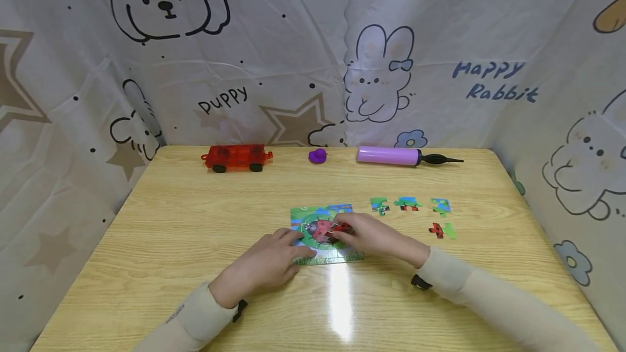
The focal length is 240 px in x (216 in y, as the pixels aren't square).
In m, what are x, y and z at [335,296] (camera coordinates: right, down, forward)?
(0.043, 0.255, 0.461)

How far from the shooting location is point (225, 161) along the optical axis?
26.11 inches

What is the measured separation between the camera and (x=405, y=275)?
0.478 metres

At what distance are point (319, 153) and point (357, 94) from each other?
0.646 ft

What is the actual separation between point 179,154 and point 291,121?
0.353m

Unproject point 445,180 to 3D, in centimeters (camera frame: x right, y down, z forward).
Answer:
(34.8, 1.1, 63.6)

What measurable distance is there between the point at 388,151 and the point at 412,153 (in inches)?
2.51

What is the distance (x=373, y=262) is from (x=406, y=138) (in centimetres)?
40.1

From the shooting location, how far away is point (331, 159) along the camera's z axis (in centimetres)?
69.0

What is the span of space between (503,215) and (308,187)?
0.468 m

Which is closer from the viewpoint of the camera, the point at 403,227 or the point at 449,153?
the point at 403,227

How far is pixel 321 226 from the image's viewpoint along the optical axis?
552 mm

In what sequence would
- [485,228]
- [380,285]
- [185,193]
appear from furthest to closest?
[185,193] > [485,228] > [380,285]

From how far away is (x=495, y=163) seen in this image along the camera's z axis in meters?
0.660

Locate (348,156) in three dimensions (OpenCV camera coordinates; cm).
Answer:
(10.1, -6.3, 69.2)

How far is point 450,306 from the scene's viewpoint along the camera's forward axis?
1.472ft

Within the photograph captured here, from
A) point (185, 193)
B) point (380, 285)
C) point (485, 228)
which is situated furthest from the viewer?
point (185, 193)

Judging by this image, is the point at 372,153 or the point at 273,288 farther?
the point at 372,153

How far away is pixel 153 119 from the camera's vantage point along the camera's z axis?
0.698 m

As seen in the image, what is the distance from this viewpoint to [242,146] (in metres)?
0.664

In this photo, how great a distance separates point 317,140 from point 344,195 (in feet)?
0.674

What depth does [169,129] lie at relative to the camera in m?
0.698

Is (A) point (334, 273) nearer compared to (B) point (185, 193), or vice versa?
(A) point (334, 273)
